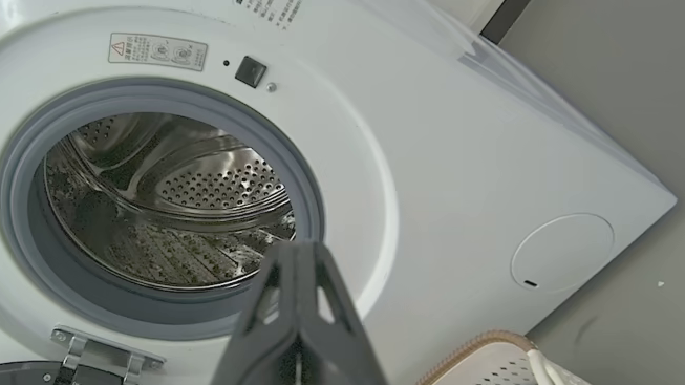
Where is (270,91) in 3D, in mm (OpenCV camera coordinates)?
(-66, -89, 465)

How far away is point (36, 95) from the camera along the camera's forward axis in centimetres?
44.1

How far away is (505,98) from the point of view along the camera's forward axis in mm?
481

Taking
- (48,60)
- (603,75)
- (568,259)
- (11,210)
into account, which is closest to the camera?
(48,60)

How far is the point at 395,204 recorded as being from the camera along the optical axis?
1.729ft

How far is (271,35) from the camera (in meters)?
0.422

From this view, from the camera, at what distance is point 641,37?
0.764 metres

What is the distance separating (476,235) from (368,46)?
23.8 cm

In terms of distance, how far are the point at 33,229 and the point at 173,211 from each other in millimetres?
424

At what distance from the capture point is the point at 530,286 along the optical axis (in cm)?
61.7

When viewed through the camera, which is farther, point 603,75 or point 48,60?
point 603,75

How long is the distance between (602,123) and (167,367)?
0.679 metres

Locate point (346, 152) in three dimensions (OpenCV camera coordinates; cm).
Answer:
(0.2, -3.8, 50.9)

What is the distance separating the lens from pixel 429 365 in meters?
0.671

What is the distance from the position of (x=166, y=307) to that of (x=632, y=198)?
54.9cm

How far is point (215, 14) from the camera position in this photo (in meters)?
0.406

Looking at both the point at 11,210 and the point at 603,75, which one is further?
the point at 603,75

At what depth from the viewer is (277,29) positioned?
418 millimetres

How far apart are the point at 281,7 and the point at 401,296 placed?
13.46 inches

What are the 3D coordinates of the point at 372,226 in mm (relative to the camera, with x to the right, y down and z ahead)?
(30, 36, 558)

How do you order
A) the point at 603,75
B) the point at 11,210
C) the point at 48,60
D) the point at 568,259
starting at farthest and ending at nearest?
the point at 603,75 > the point at 568,259 > the point at 11,210 > the point at 48,60

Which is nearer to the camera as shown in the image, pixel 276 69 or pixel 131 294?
pixel 276 69

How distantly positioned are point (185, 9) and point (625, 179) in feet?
1.477
